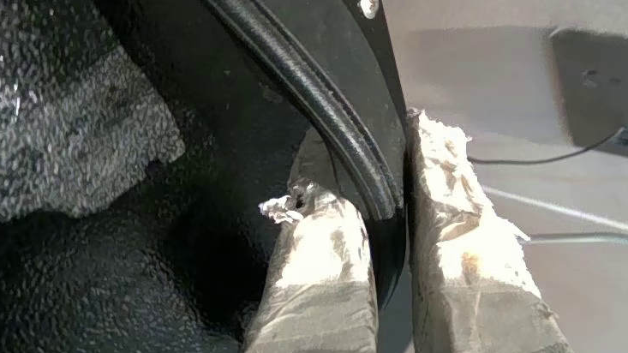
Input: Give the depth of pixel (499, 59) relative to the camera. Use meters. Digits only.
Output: 0.412
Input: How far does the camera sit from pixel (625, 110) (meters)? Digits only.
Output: 0.399
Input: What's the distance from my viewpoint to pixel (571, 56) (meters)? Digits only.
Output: 0.371
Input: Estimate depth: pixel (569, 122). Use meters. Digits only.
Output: 0.445
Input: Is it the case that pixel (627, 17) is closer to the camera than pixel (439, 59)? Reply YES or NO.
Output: YES.
